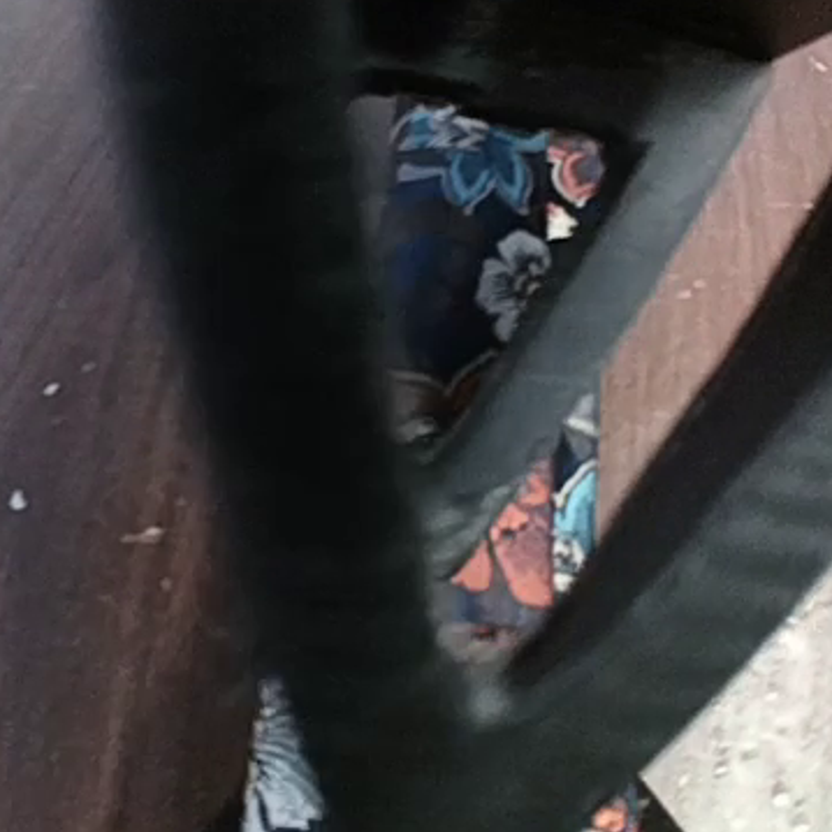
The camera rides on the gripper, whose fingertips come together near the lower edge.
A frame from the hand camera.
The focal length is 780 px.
Looking at this frame, how far are the fingertips from the patterned fabric @ (x=485, y=205)? No need to be exact. Answer: 9 centimeters
